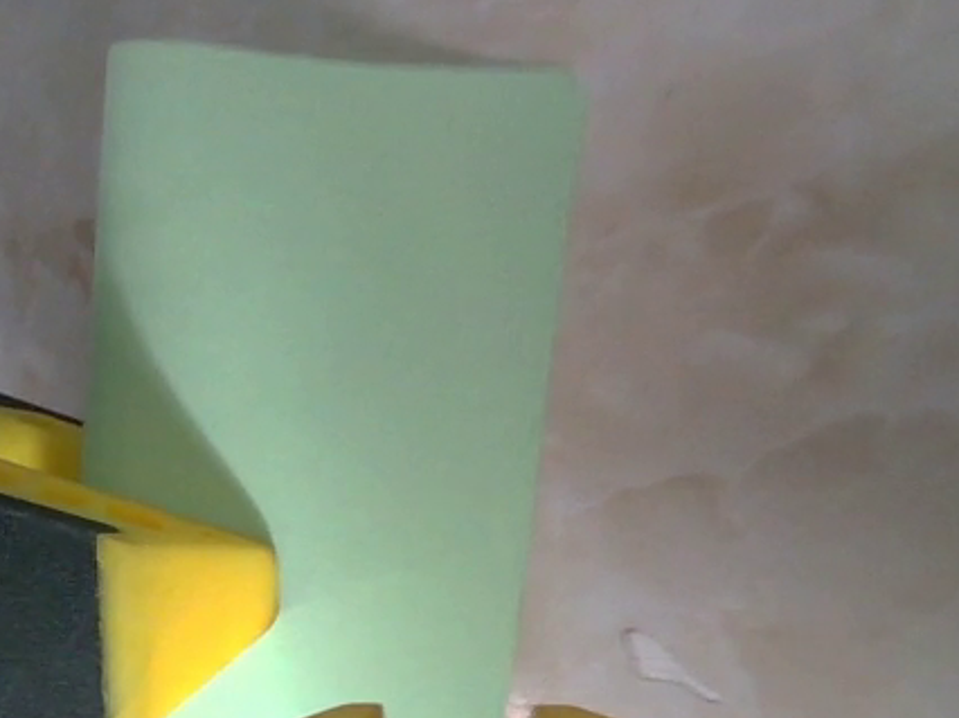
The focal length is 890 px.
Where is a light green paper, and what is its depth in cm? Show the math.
Position in the image: (332, 237)
Edge pixels: (90, 480), (532, 512)
Span in the image = √((532 − 90)² + (512 − 480)²) = 443 px
True span ≈ 8.1 cm
Distance = focal length × true span ÷ span in the image = 890 × 8.1 ÷ 443 = 16.3 cm
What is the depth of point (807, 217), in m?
0.123
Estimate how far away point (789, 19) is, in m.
0.123
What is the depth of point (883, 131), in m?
0.117
